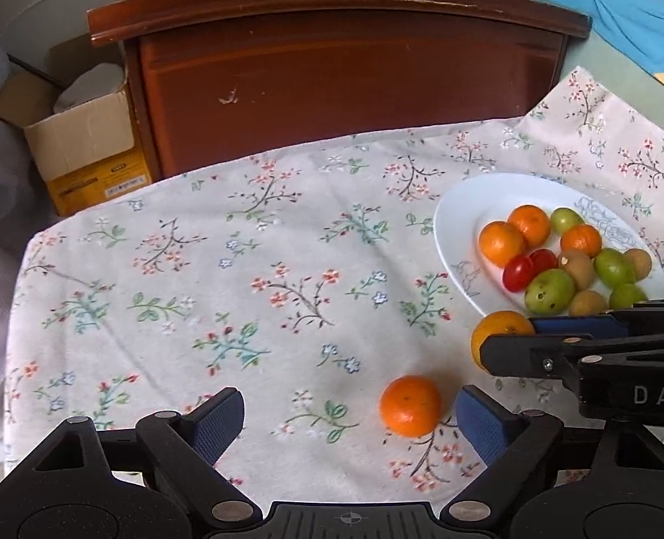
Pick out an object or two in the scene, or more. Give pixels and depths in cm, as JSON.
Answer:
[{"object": "cloth", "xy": [243, 301], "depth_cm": 24.3}, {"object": "smaller tangerine", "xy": [410, 405], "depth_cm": 17.2}]

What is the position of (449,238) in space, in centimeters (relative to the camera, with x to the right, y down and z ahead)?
(7.9, -2.2, 26.6)

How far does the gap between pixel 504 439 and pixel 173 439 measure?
0.086 m

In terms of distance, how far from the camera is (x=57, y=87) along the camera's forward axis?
51.0 cm

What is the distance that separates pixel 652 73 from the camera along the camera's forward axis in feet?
0.931

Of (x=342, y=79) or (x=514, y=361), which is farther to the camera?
(x=342, y=79)

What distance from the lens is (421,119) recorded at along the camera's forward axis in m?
0.382

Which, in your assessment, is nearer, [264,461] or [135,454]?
[135,454]

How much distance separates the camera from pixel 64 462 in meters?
0.070

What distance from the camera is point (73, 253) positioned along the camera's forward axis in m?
0.266

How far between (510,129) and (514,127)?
3.0 centimetres

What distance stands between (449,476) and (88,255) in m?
0.282

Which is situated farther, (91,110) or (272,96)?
(91,110)

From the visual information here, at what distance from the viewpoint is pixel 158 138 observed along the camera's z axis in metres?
0.298

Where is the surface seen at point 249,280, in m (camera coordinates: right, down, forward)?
(-0.053, 0.007, 0.255)

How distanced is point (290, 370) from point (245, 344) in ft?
0.102

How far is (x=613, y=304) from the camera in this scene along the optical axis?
0.221 meters

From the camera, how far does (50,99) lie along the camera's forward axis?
459mm
